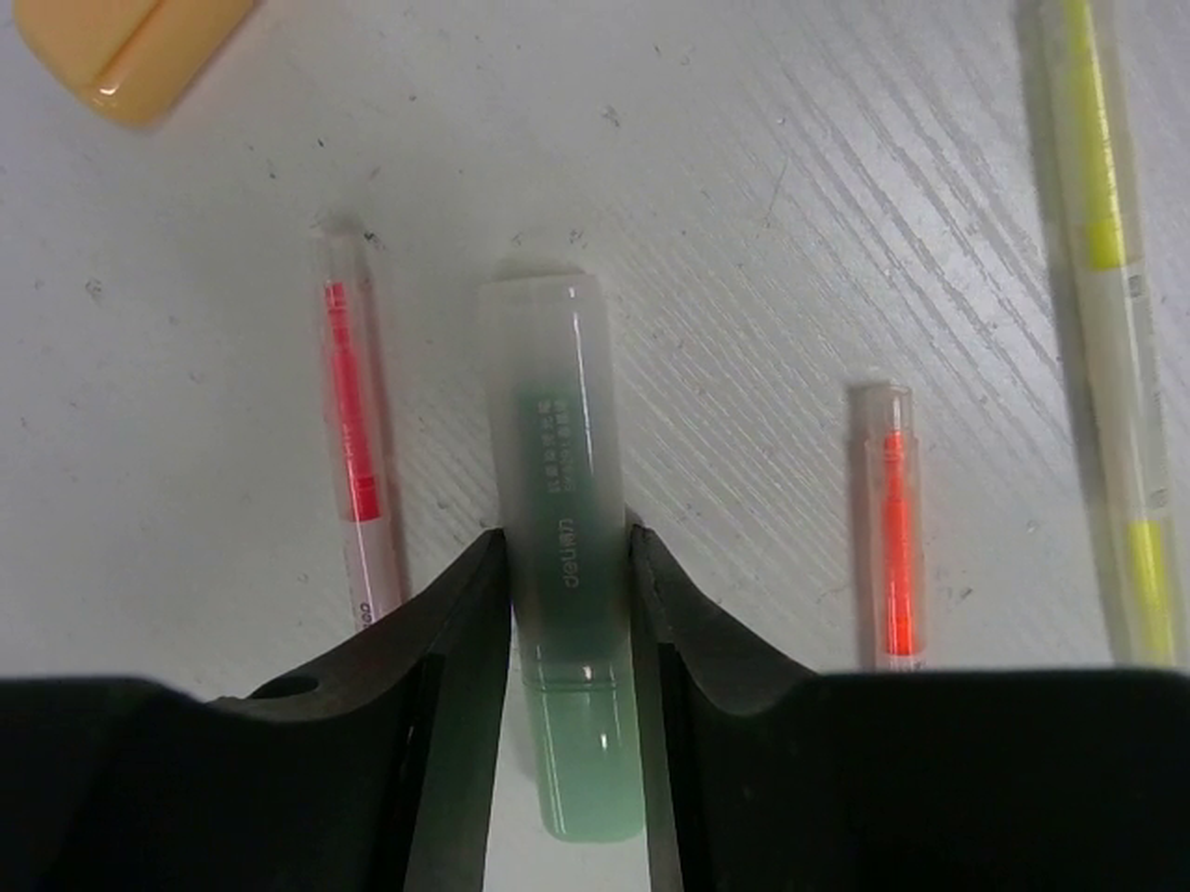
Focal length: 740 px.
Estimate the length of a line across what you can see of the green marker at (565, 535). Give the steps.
Actual size ~ 11.1 cm
Edges: (537, 276), (598, 840)
Size in pixels = sqrt((598 - 537)**2 + (840 - 276)**2) = 567 px
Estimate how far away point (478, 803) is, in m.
0.10
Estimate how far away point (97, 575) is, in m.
0.16
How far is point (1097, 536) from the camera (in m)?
0.14
